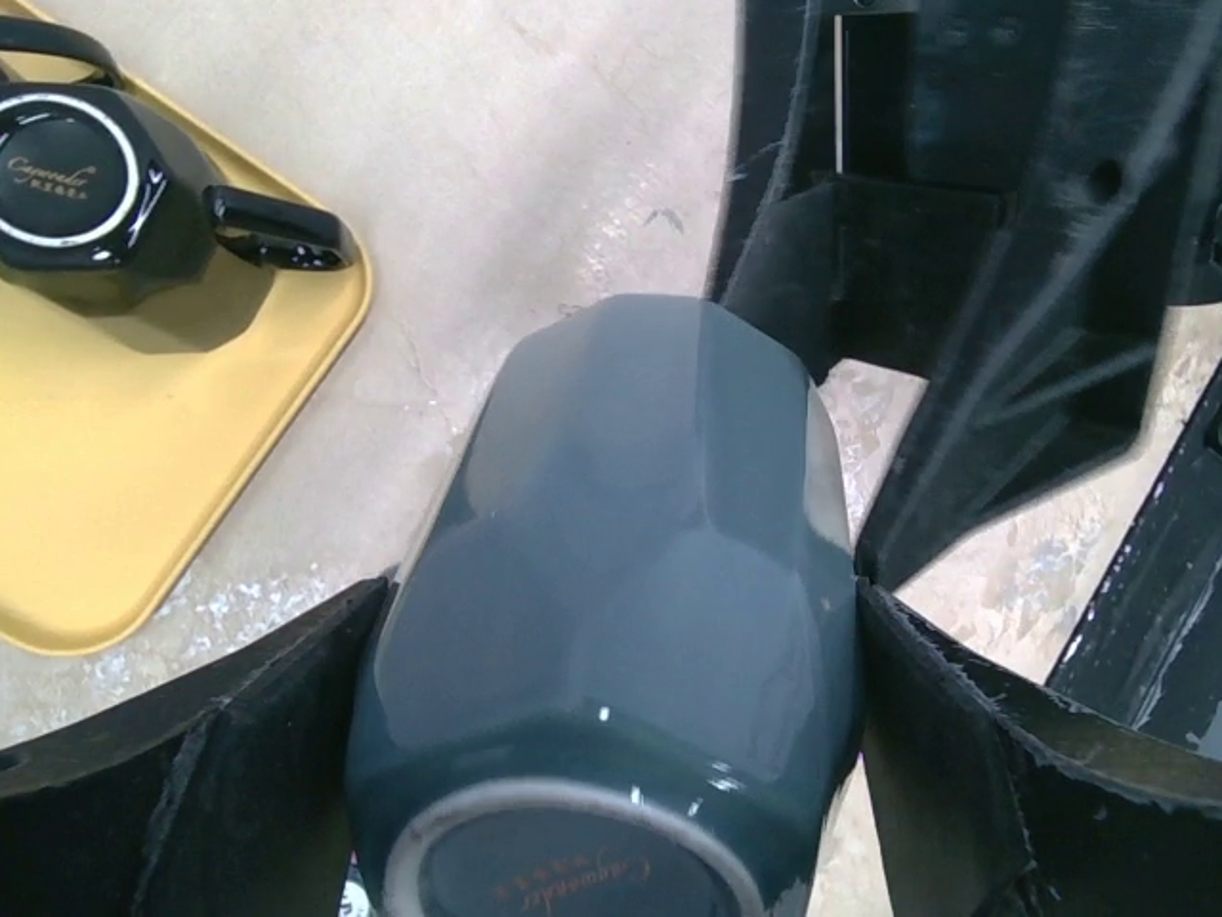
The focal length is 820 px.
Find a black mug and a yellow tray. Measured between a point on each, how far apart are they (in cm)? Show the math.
Black mug: pixel (107, 220), depth ≈ 25.1 cm
Yellow tray: pixel (52, 501), depth ≈ 34.2 cm
Offset across the image ≈ 12.5 cm
Depth offset = 34.2 − 25.1 = 9.1 cm
Total distance = √(offset across the image² + depth offset²) = √(12.5² + 9.1²) = 15.5 cm
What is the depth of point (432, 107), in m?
0.39
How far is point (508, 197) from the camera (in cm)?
39.8
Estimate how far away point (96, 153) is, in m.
0.25
